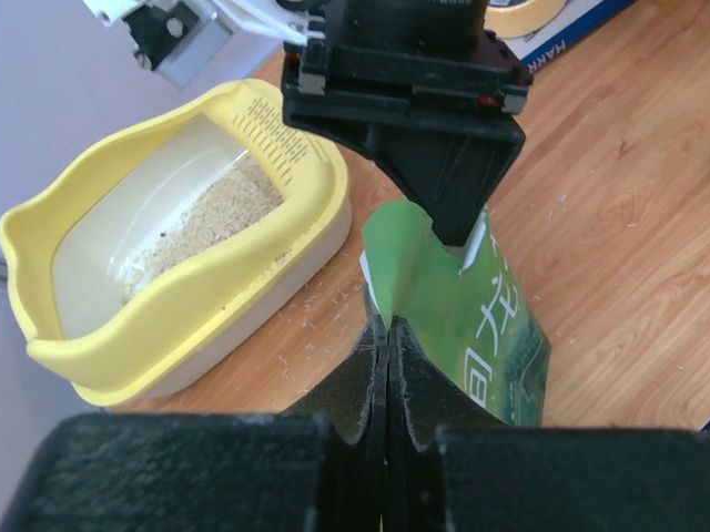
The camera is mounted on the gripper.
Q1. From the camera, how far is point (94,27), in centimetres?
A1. ~61.9cm.

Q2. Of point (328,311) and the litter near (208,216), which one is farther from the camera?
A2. The litter near (208,216).

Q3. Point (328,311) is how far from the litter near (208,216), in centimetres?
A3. ~23.1cm.

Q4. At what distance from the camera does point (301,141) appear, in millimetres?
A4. ~497mm.

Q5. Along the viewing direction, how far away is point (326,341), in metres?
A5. ~0.501m.

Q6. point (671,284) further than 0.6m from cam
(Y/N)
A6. N.

